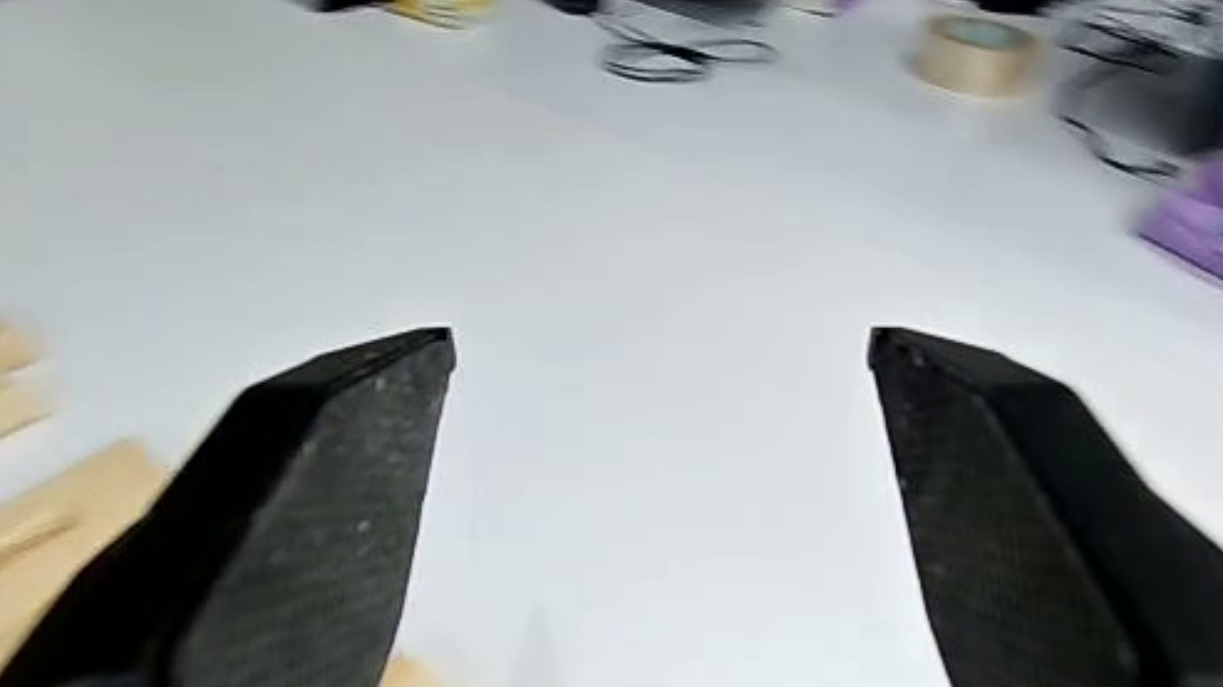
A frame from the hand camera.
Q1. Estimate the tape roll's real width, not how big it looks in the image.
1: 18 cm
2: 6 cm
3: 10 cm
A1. 3

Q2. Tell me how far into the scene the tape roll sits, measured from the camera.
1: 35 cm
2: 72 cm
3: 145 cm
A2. 2

